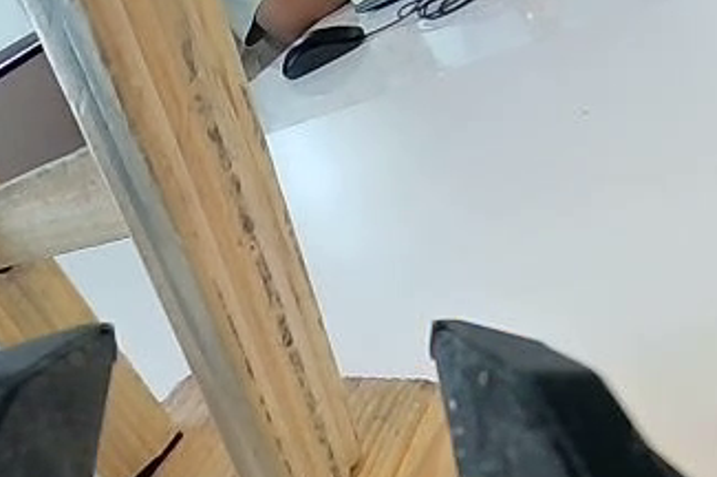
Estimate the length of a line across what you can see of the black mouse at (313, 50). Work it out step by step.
Physical size ~ 10.2 cm
Edge pixels: (283, 66), (359, 26)
Size in the image = sqrt((359 - 283)**2 + (66 - 26)**2) = 86 px
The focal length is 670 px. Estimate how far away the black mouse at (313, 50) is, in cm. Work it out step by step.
Distance = focal length * physical size / size in the image = 670 * 10.2 / 86 = 79.5 cm
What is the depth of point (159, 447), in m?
0.25
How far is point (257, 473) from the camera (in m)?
0.18
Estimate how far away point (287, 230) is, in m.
0.17
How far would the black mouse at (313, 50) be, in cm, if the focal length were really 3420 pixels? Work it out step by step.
Distance = focal length * physical size / size in the image = 3420 * 10.2 / 86 = 405.6 cm
